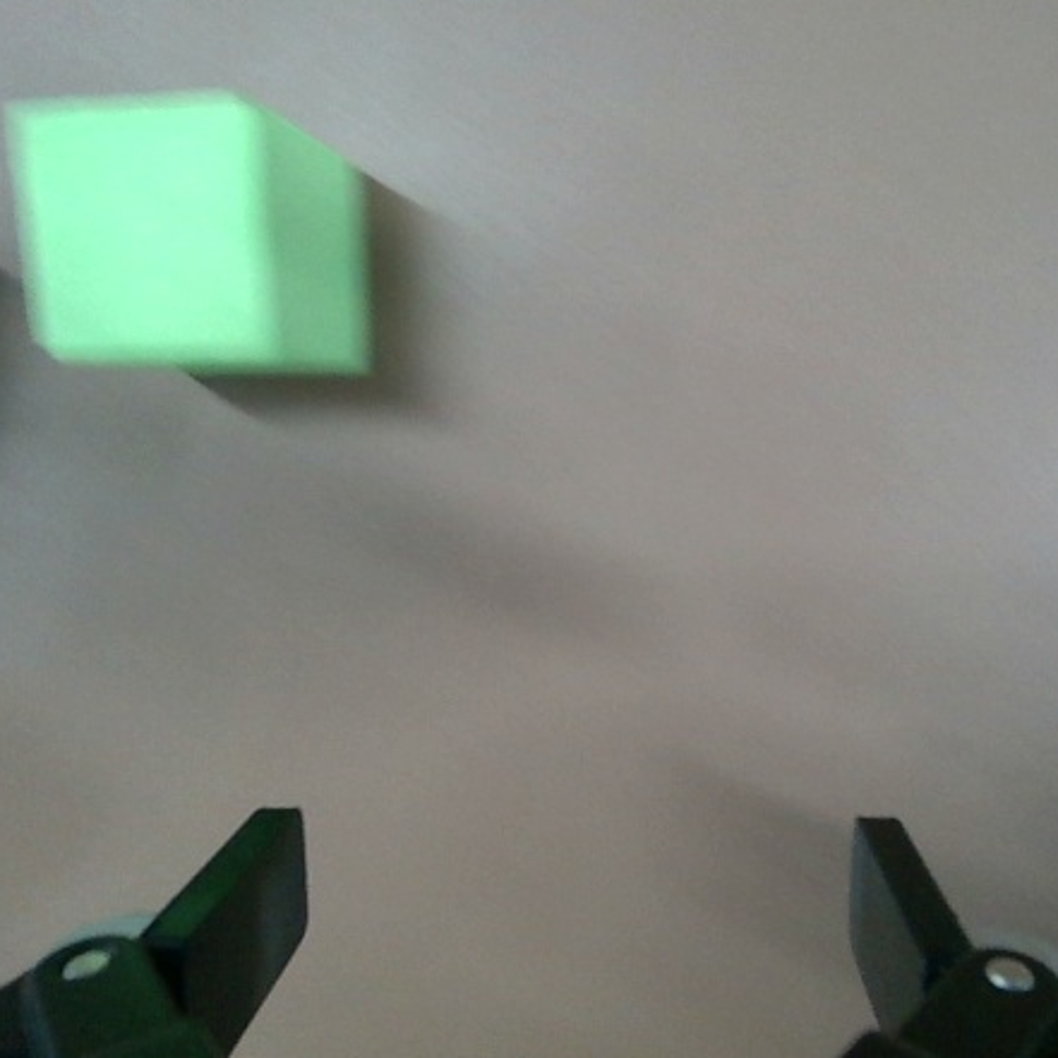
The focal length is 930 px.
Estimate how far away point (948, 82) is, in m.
0.252
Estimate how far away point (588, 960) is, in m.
0.296
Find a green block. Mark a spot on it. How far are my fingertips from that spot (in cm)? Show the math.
Where the fingertips would meet: at (579, 863), depth ~ 16.4 cm
Green block: at (188, 233), depth ~ 21.7 cm
Ahead = object depth - fingertip depth = 21.7 - 16.4 = 5.3 cm
Right of the fingertips ~ -9.5 cm
Down from the fingertips ~ -12.7 cm
Distance = sqrt(ahead**2 + right**2 + down**2) = sqrt(5.3**2 + (-9.5)**2 + (-12.7)**2) = 16.7 cm
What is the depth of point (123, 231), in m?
0.218
